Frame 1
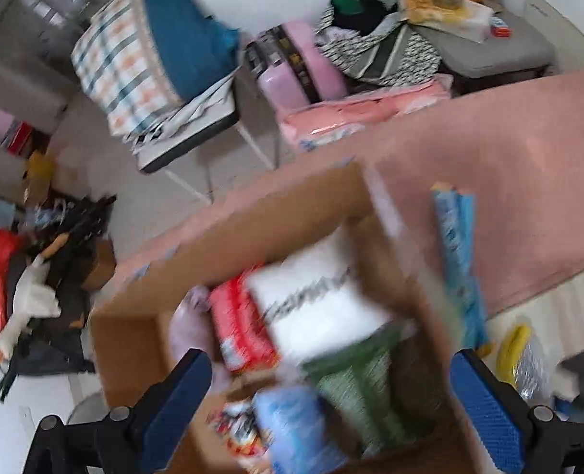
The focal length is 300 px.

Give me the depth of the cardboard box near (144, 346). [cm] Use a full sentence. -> The distance between the lens and the cardboard box near (144, 346) is 33.9 cm.
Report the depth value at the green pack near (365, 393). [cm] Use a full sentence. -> Looking through the camera, the green pack near (365, 393) is about 19.1 cm away.
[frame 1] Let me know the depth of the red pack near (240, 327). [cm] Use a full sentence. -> The distance between the lens and the red pack near (240, 327) is 27.5 cm.
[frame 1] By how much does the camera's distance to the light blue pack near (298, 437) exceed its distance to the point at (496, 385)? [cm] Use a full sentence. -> Compared with the point at (496, 385), the light blue pack near (298, 437) is farther from the lens by 13.6 cm.
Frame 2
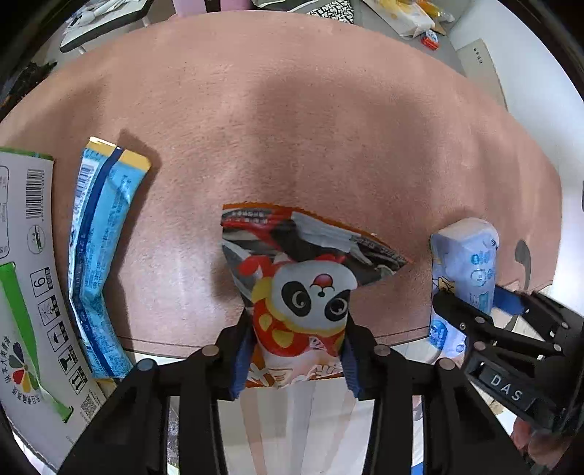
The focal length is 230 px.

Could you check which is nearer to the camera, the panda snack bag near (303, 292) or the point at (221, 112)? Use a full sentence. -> Measured from the camera, the closer of the panda snack bag near (303, 292) and the point at (221, 112) is the panda snack bag near (303, 292).
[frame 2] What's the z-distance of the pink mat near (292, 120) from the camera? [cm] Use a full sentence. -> The range from the camera to the pink mat near (292, 120) is 11.0 cm.
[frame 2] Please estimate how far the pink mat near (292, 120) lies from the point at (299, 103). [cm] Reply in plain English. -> Straight-line distance, the pink mat near (292, 120) to the point at (299, 103): 1.3 cm.
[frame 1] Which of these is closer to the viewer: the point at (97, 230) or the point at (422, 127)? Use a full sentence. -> Out of the point at (97, 230) and the point at (422, 127), closest to the camera is the point at (422, 127).
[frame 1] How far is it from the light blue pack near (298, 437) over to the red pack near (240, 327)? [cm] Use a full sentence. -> A straight line from the light blue pack near (298, 437) to the red pack near (240, 327) would be 11.7 cm long.
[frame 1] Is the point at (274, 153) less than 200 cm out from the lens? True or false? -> true
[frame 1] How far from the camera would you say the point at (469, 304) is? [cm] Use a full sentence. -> The point at (469, 304) is at a depth of 21.0 cm.
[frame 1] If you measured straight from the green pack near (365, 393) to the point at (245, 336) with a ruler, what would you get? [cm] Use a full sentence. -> In the real scene, the green pack near (365, 393) and the point at (245, 336) are separated by 12.8 cm, point to point.
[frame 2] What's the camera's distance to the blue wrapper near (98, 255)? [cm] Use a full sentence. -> The distance from the camera to the blue wrapper near (98, 255) is 8.9 cm.
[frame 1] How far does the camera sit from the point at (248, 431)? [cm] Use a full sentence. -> The camera depth at the point at (248, 431) is 23.3 cm.
